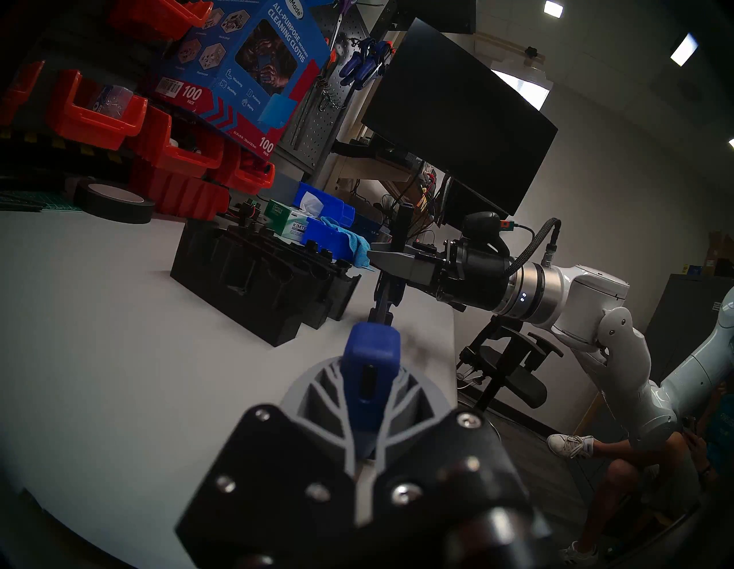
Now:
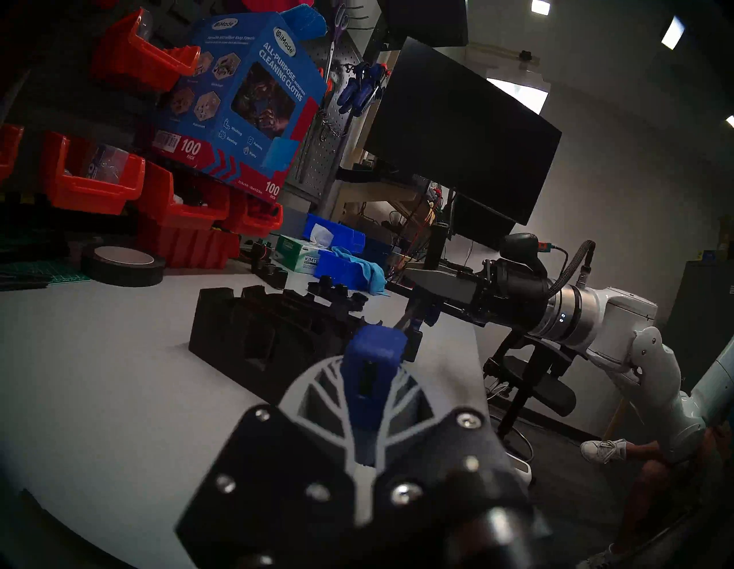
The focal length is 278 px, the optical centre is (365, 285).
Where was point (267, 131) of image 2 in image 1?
[267, 86]
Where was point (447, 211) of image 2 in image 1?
[439, 198]
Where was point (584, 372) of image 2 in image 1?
[558, 369]
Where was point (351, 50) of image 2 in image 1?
[359, 25]
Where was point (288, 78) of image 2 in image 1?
[293, 38]
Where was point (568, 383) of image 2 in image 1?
[541, 377]
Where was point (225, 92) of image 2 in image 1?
[231, 44]
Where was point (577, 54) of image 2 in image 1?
[585, 59]
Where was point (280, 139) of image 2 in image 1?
[279, 96]
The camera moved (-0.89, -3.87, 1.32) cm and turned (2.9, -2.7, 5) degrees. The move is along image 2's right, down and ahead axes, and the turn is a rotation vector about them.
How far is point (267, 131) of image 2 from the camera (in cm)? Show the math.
In image 1: (267, 86)
Lens distortion: too large to triangulate
Estimated depth ≈ 39.4 cm
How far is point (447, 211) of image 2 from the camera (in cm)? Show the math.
In image 1: (439, 198)
Lens distortion: small
Without the rotation = (439, 198) rotated by (-2.9, 2.7, -5) degrees = (445, 206)
Shift in y = 206 - 211 = -5 px, too small to triangulate
Estimated depth ≈ 177.0 cm
